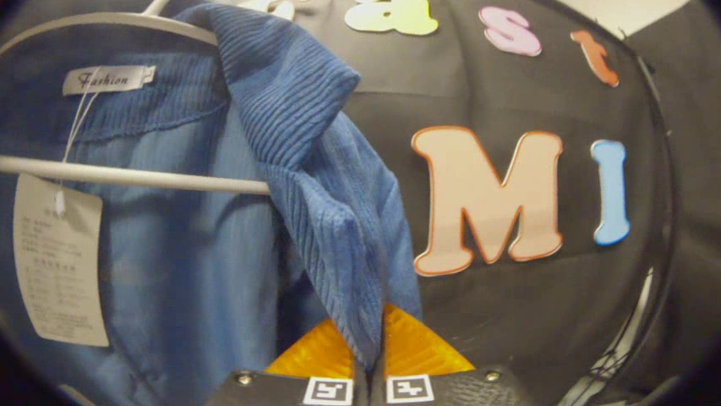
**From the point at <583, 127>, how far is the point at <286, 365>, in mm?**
roughly 758 mm

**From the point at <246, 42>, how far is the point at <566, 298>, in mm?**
roughly 704 mm

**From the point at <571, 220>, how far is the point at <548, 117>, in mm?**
roughly 267 mm

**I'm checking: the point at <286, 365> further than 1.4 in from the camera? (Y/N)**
Y

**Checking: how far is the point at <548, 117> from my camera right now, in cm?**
roughly 47.8 cm

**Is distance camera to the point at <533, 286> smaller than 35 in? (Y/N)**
Y

